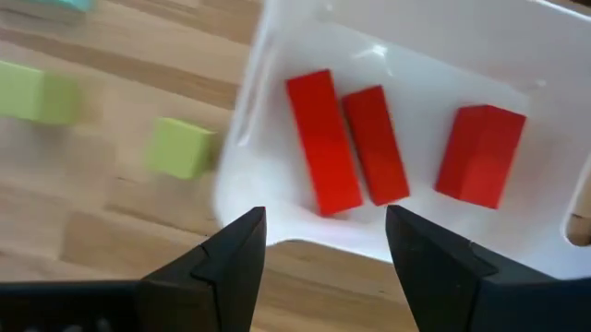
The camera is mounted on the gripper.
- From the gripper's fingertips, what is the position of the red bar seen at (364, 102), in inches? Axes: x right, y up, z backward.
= (1.2, 2.4, -3.5)
